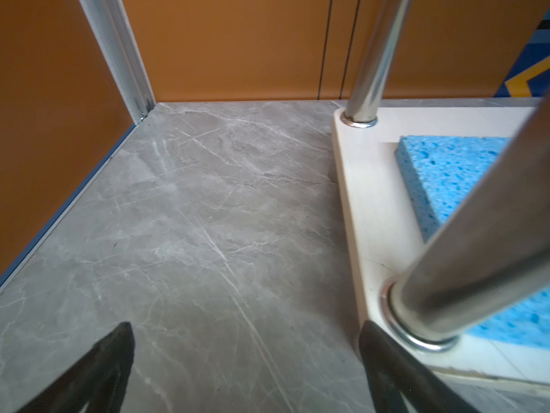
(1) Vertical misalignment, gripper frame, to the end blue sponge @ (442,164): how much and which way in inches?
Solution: 1.8in up.
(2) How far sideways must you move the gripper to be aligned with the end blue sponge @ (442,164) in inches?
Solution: 4.7in to the right.
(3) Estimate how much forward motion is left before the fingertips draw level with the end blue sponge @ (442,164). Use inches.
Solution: 2.8in.
